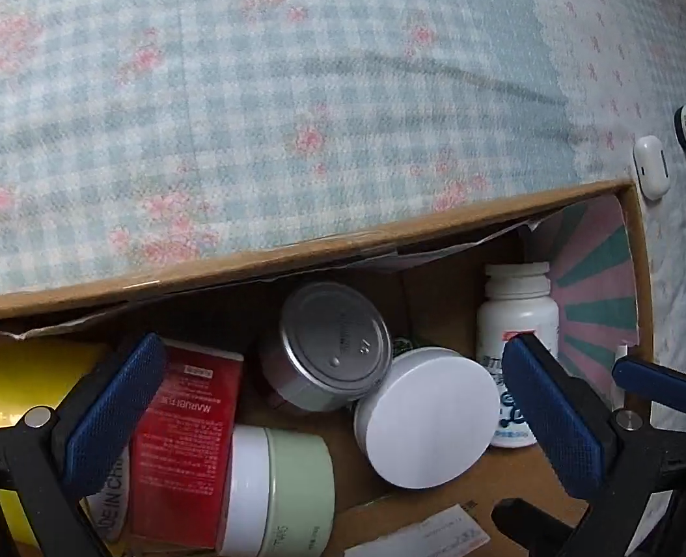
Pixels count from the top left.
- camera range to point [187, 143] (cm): 17.8
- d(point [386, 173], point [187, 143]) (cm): 10.7
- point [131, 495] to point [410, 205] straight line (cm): 20.5
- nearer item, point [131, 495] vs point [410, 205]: point [131, 495]
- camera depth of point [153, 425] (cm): 14.4
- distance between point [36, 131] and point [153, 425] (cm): 15.6
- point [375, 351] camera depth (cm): 16.0
